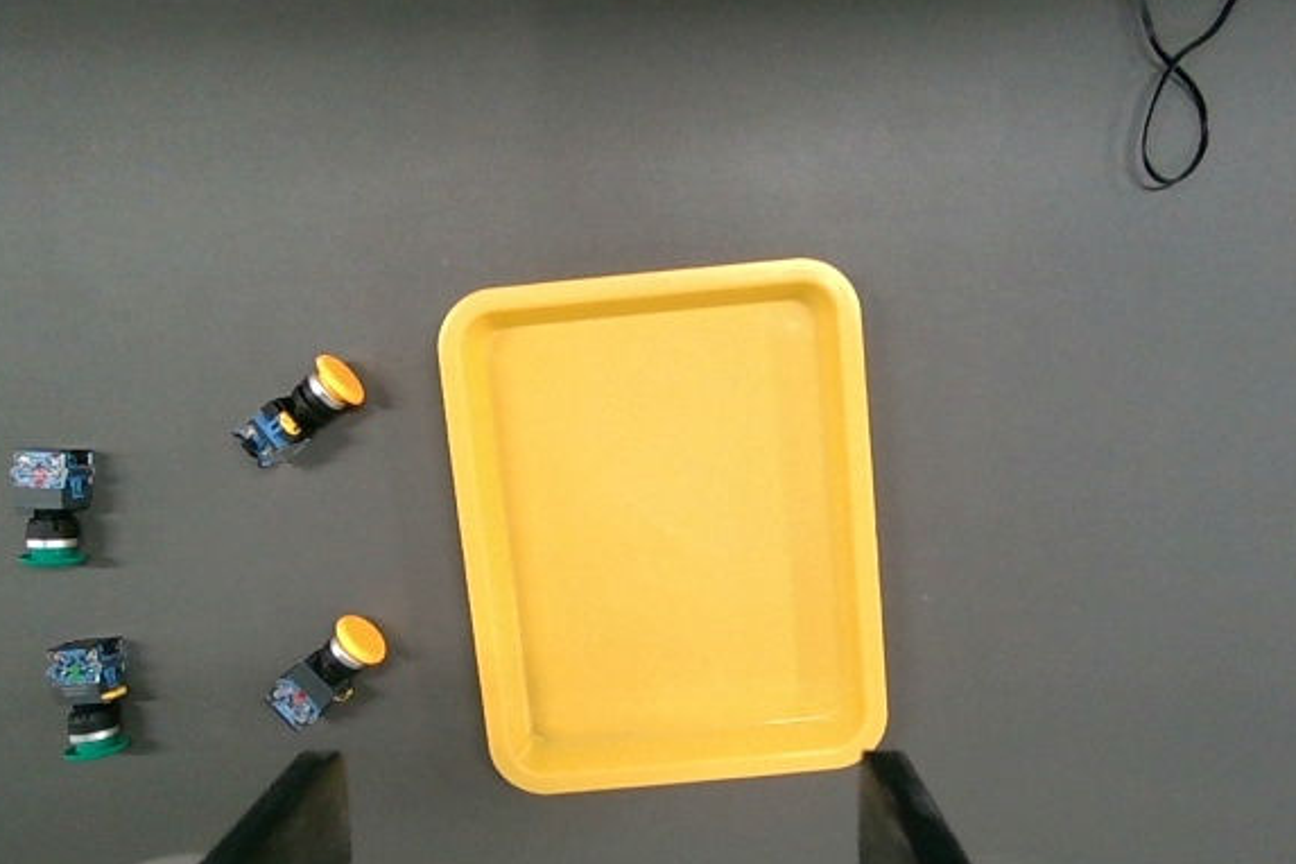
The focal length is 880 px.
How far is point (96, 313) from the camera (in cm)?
58.5
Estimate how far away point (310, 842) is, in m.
0.136
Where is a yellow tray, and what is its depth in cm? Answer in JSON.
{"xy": [666, 525], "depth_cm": 59.0}
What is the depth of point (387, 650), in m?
0.605
